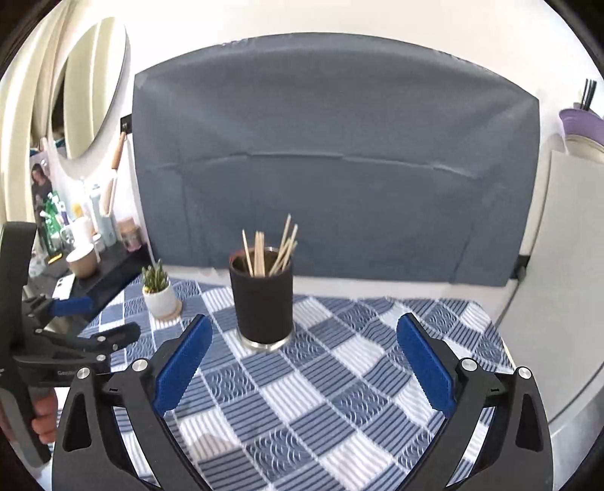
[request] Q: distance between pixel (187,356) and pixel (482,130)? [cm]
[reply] ~64.9 centimeters.
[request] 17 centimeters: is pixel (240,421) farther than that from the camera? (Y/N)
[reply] Y.
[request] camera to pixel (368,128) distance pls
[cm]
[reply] ~42.2 centimeters.
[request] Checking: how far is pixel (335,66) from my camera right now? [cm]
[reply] ~36.7 centimeters.
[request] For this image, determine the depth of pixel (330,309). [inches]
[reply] ~19.9 inches.
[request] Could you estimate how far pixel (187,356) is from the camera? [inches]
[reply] ~3.3 inches.
